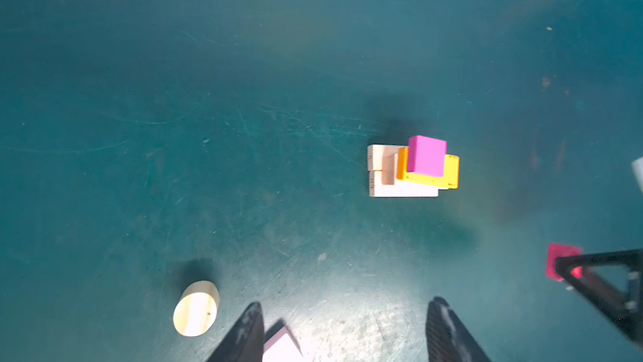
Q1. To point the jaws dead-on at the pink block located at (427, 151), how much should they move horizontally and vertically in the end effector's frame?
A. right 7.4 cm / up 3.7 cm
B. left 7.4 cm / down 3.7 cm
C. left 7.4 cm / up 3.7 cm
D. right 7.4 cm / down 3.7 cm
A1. D

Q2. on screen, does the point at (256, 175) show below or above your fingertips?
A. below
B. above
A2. B

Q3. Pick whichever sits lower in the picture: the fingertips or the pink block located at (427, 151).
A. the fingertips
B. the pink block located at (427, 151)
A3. A

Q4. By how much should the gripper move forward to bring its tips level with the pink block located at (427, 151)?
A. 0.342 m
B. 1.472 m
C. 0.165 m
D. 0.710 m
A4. C

